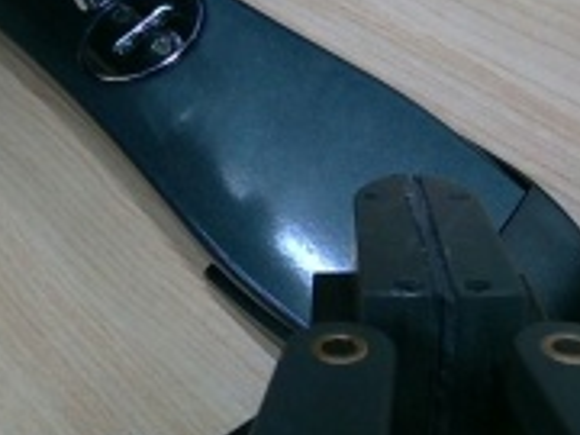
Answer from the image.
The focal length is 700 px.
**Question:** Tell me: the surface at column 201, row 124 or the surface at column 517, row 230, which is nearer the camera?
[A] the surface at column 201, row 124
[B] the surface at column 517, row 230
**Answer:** B

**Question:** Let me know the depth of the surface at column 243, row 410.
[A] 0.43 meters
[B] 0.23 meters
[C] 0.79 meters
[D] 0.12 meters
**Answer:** D

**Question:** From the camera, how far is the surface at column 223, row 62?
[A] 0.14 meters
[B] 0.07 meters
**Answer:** A

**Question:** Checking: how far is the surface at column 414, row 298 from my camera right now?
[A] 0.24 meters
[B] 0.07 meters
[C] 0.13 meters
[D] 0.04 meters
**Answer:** B

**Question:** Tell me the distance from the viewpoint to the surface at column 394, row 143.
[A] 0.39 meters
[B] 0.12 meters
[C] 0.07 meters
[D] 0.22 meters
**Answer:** B

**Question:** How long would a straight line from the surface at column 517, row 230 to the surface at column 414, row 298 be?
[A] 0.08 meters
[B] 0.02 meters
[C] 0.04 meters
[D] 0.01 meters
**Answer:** C

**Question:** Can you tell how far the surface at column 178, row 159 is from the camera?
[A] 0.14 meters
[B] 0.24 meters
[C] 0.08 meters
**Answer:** A

